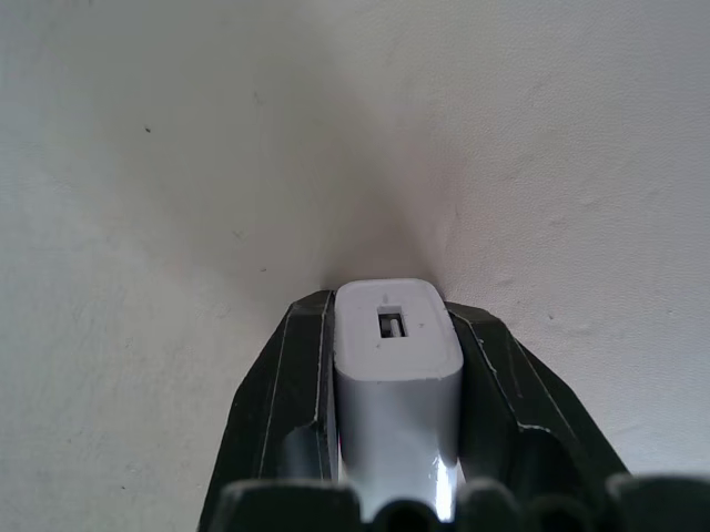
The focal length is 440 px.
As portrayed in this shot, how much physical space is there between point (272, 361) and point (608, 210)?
0.080m

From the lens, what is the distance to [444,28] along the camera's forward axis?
0.081 metres

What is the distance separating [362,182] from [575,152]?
4.5 cm

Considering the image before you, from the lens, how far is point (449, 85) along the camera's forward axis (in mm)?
85

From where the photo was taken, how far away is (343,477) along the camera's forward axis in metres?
0.084

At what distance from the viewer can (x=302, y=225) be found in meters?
0.094

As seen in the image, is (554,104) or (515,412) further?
(554,104)

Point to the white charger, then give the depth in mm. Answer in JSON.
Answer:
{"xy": [396, 367], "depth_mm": 74}

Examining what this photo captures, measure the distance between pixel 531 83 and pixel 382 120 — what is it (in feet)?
0.099

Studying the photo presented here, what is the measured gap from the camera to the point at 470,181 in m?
0.092

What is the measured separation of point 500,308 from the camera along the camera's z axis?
10.6 cm

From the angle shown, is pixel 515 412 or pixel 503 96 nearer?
pixel 515 412

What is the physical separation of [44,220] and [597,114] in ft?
0.383

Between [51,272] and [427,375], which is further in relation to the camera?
[51,272]

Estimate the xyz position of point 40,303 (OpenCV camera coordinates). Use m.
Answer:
(-0.071, 0.009, 0.099)

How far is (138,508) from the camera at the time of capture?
0.125 m

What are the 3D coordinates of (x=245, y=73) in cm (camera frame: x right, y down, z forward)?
(-2.0, -3.6, 8.3)

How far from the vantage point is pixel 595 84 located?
87mm
